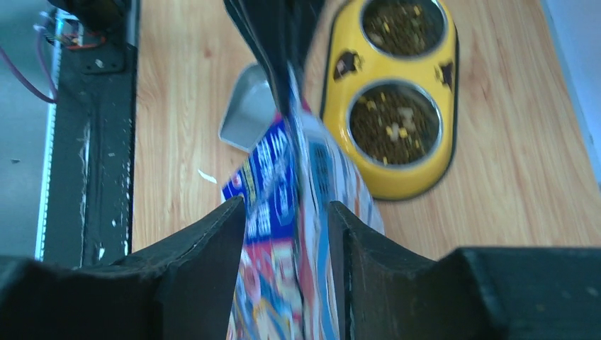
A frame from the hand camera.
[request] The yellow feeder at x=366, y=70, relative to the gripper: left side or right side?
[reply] Going by the photo, right.
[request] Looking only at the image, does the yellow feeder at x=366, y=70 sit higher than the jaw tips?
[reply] Yes.
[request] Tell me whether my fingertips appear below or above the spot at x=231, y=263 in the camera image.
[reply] In the camera image, the fingertips are above the spot at x=231, y=263.
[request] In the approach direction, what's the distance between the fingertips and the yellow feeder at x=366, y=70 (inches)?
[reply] About 12.6in.
